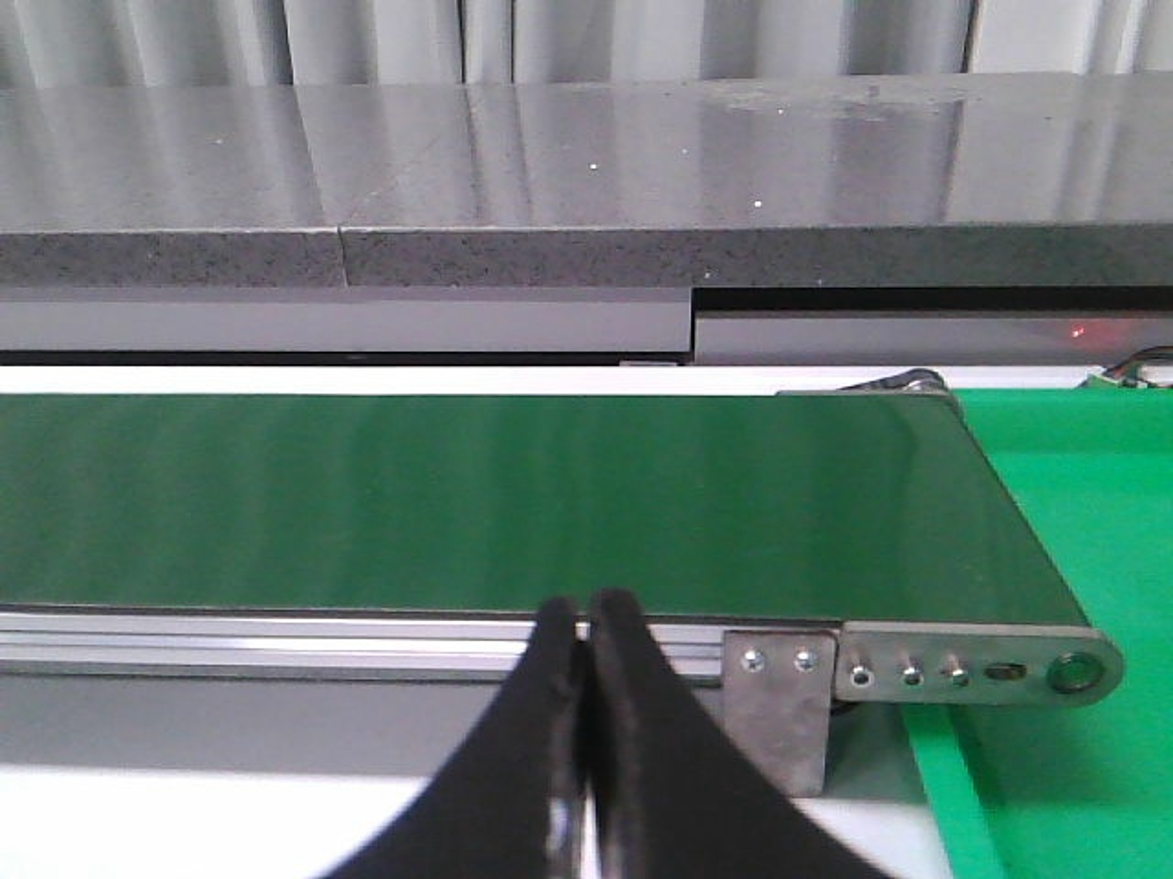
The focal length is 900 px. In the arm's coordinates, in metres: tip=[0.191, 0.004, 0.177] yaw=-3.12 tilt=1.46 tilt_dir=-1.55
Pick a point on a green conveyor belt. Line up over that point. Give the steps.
Green conveyor belt: pixel (1065, 795)
Where the gripper would land: below the image
Error right in the image: about 0.143 m
Error up in the image: about 0.120 m
Image right, in the arm's axes = (cos(yaw), sin(yaw)) = (cos(-3.12), sin(-3.12)) = (-1.000, -0.022)
Image up, in the arm's axes = (-sin(yaw), cos(yaw)) = (0.022, -1.000)
Move = error right * image right + error up * image up = 0.143 * (-1.000, -0.022) + 0.120 * (0.022, -1.000) = (-0.140, -0.123) m
New position = tip + move = (0.191, 0.004) + (-0.140, -0.123) = (0.051, -0.119) m
Distance to move = sqrt((-0.140)^2 + (-0.123)^2) = 0.186 m
Lined up to begin with (within 0.02 m)? 0.186 >= 0.02, so no
